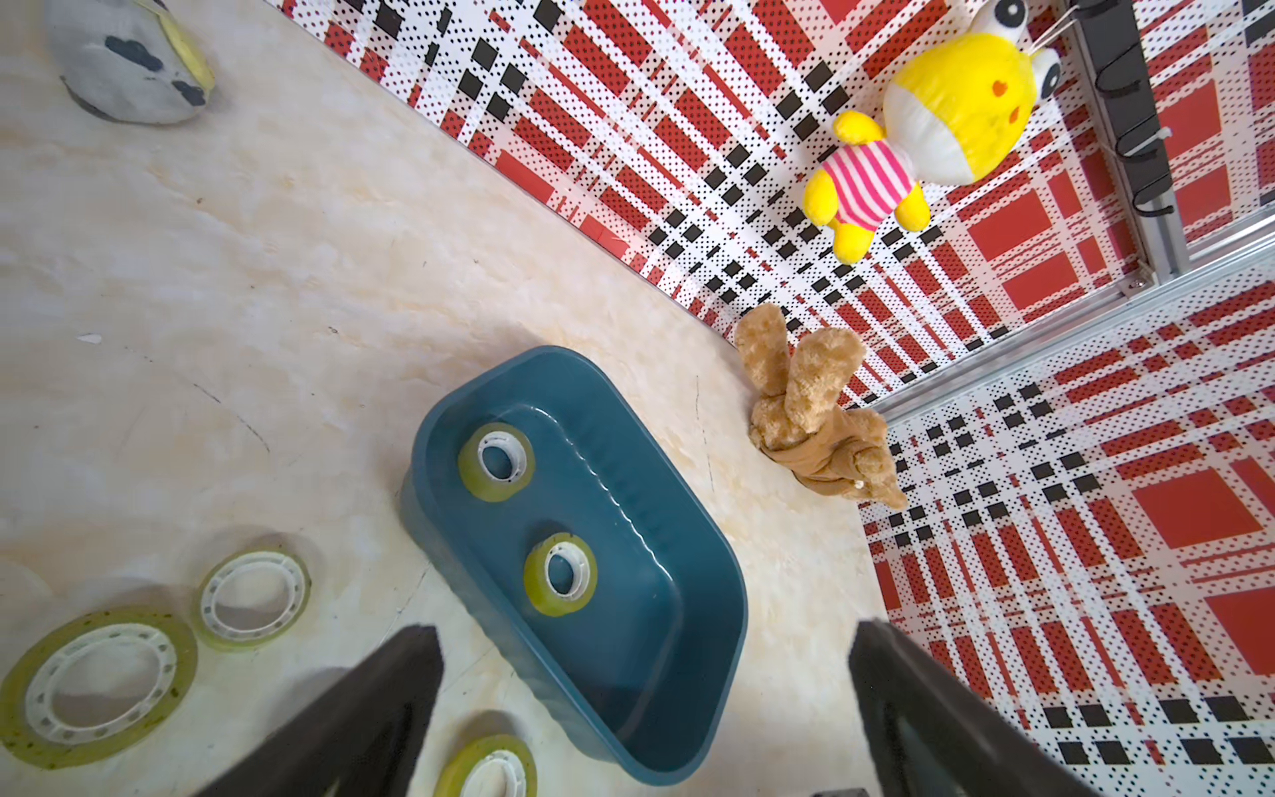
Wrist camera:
Suppose the image is a map with north at the bottom. Is the tape roll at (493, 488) north of the yellow plush toy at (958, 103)?

yes

From this camera angle, which side of the tape roll should you avoid searching to find the brown plush: left or right?

left

To crop the yellow plush toy out of this picture while leaving the tape roll in, which edge, left or right, should the crop come from?

right

In a NumPy image array indexed as img[row, col] with row 0 at the top, is the row index of the yellow plush toy smaller than that of the tape roll?

yes

If a depth cutoff kept only the closer of the brown plush and the yellow plush toy, would the brown plush be cut out?

yes

